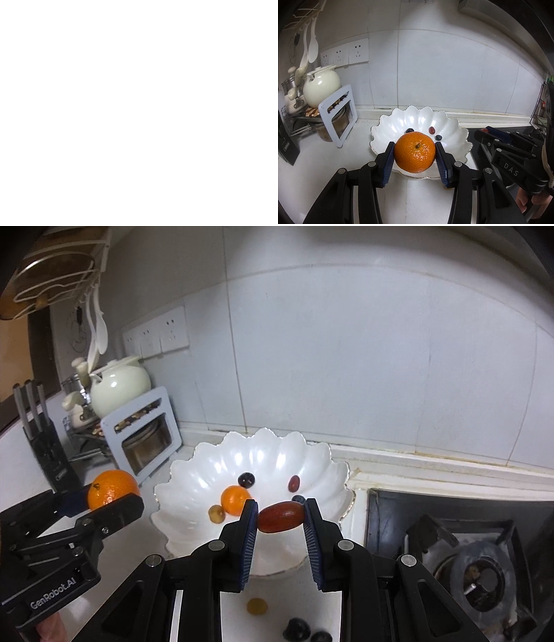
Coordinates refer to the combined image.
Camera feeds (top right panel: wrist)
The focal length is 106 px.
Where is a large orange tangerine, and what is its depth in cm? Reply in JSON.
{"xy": [415, 151], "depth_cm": 9.4}
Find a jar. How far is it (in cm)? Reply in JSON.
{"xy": [338, 117], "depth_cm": 29.4}
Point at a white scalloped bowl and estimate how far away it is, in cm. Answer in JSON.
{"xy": [457, 134], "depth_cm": 32.6}
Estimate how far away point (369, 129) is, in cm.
38.8
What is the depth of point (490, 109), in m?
0.437
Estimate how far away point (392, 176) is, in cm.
23.9
